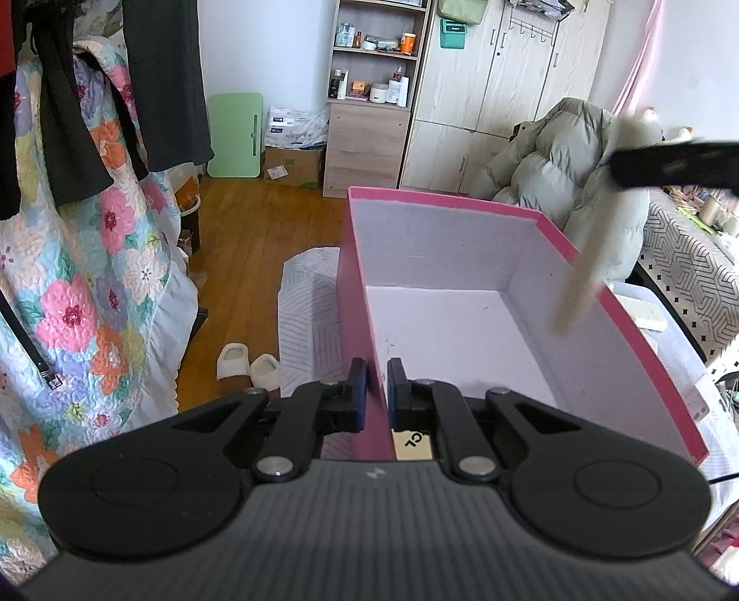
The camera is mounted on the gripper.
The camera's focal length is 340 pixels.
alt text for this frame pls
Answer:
A black gripper is at the edge of an open pink box with a pale interior in a cluttered home room.
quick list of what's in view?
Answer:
A black gripper, an open pink box, a floral quilt, dark hanging clothes, pale slippers, a grey puffer jacket, shelves, cabinets and a cardboard box.
Tell me how far into the scene the pink box at <462, 323> sits, measured from the camera. (Unit: inches)
Answer:
13.4
i need the depth for the grey puffer jacket at <545, 170>
(Unit: inches)
Answer:
38.2
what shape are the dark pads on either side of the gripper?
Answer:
rounded, roughly oval discs
What distance is there between the point at <304, 296> and the grey puffer jacket at <545, 170> (inches)?
Answer:
38.3
